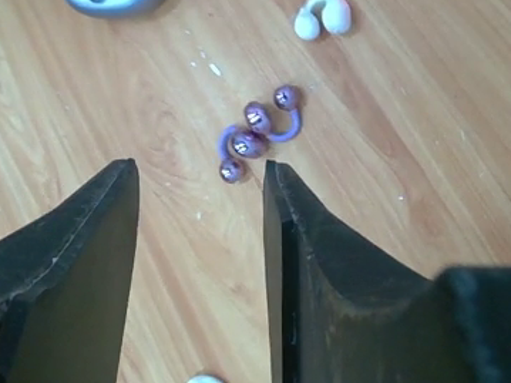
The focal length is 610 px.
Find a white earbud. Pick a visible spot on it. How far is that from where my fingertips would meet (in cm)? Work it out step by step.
Where the fingertips would meet: pixel (192, 177), depth ≈ 14.9 cm
White earbud: pixel (326, 3), depth ≈ 30.2 cm
Ahead = object depth - fingertip depth = 30.2 - 14.9 = 15.3 cm
Right of the fingertips ≈ 6.0 cm
Down from the fingertips ≈ -6.7 cm
Total distance = √(ahead² + right² + down²) = √(15.3² + 6.0² + (-6.7)²) = 17.7 cm
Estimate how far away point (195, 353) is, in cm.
32.9
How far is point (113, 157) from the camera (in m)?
0.35
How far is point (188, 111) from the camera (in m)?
0.34
